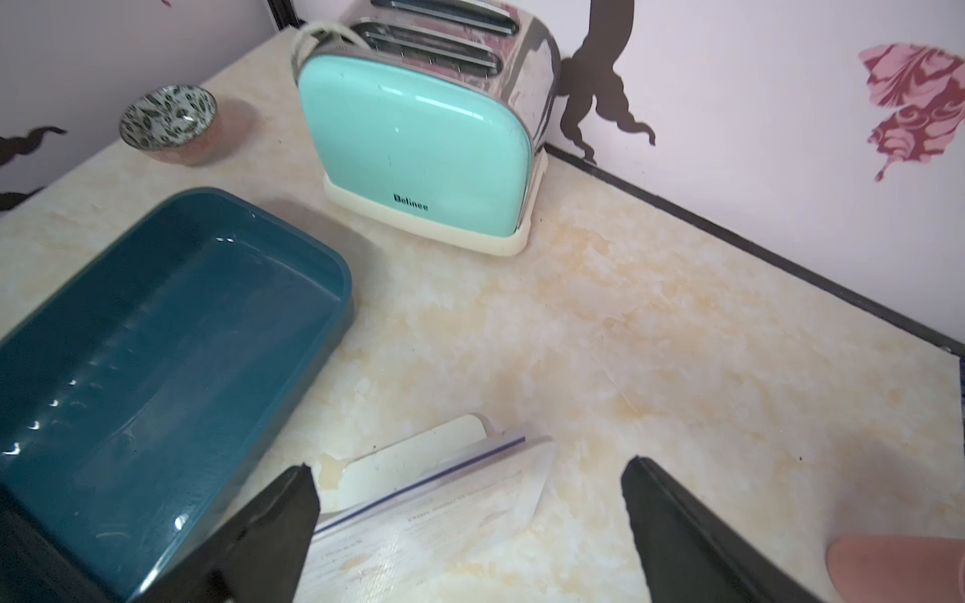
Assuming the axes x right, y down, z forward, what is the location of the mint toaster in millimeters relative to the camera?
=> (-37, -168, 291)
